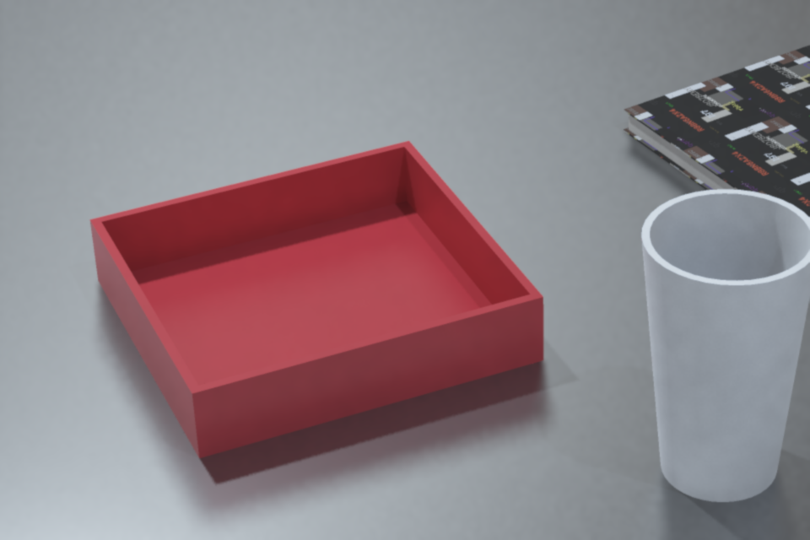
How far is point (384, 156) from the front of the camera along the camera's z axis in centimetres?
107.5

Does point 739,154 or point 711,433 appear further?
point 739,154

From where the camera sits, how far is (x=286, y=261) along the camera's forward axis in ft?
3.455

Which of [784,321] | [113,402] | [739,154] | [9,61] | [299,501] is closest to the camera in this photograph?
[784,321]

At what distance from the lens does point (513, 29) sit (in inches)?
48.89

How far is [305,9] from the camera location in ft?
4.170

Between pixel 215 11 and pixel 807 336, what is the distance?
1.421ft

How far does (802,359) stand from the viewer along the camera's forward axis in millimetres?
980

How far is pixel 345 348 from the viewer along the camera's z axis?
0.942 meters

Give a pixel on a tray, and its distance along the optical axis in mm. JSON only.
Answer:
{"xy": [314, 295], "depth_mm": 1029}

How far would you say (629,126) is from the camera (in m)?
1.144

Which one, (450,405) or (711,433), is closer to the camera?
(711,433)

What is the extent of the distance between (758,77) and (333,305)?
0.279 meters

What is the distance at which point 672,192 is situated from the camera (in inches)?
43.17

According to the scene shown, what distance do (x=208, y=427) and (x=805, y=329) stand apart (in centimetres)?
26.7

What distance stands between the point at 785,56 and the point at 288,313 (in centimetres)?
32.5

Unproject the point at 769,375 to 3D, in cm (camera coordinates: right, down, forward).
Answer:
(13.8, 4.0, 86.5)

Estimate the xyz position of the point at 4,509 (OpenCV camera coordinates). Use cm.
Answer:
(-16.1, 9.6, 91.6)
